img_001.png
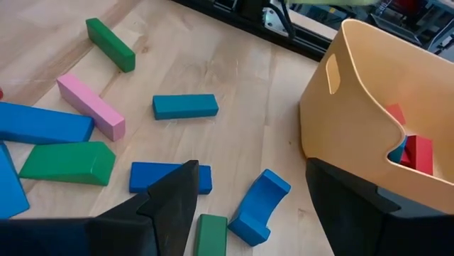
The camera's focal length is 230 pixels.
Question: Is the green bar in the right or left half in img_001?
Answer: left

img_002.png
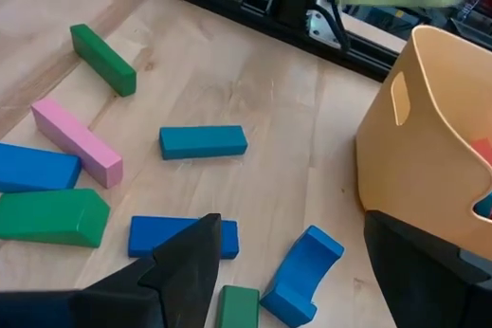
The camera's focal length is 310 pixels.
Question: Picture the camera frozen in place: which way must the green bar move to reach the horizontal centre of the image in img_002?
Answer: right

